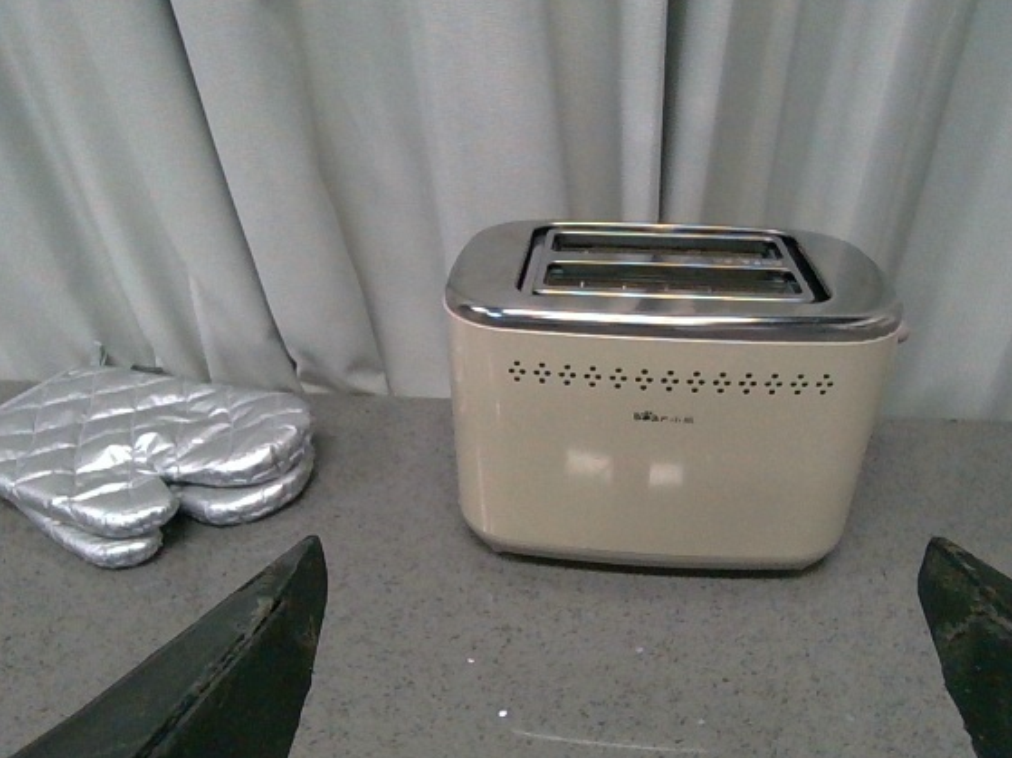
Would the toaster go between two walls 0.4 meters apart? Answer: yes
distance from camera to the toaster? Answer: 0.381 meters
